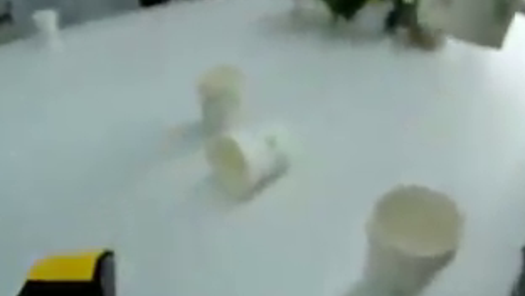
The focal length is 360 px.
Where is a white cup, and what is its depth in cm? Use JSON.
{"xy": [248, 158], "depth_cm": 45.1}
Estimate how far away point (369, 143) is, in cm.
61.6
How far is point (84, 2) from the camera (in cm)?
111.1
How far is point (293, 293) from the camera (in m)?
0.344
